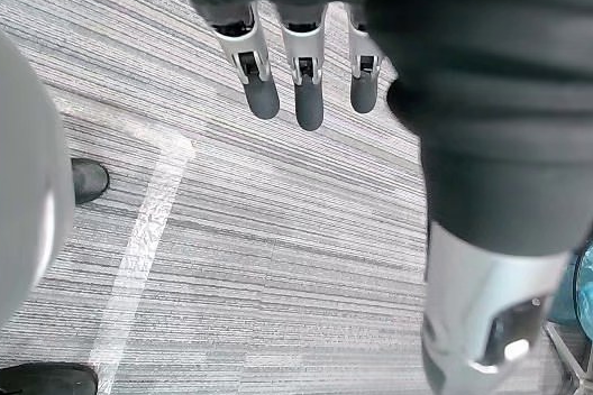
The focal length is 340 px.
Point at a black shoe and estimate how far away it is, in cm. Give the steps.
Pixel: (91, 177)
Edge pixels: (89, 160), (93, 199)
Size in pixels = sqrt((93 - 89)^2 + (199 - 160)^2) = 39 px
Actual size: about 5.3 cm
Depth = focal length * actual size / size in pixels = 340 * 5.3 / 39 = 46.2 cm
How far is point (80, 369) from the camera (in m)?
0.45
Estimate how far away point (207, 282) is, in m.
0.54
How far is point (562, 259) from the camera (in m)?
0.06
